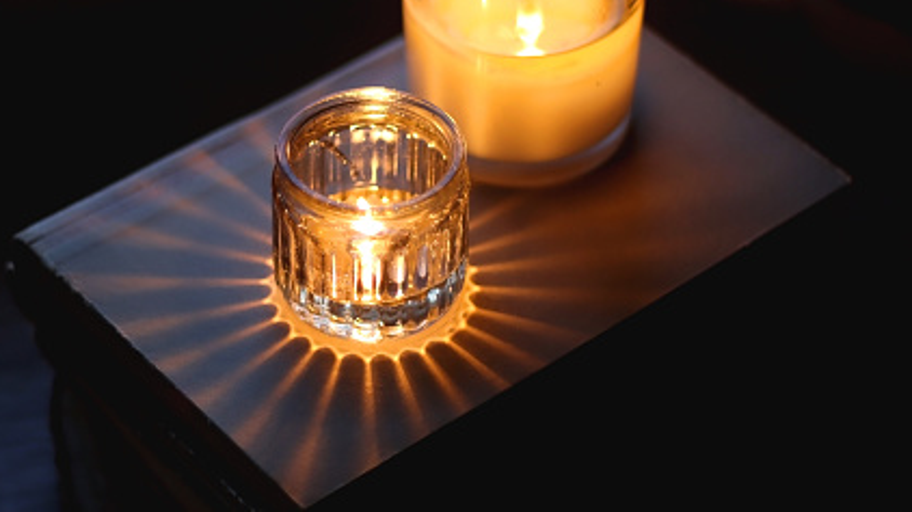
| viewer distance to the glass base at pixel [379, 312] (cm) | 74 |
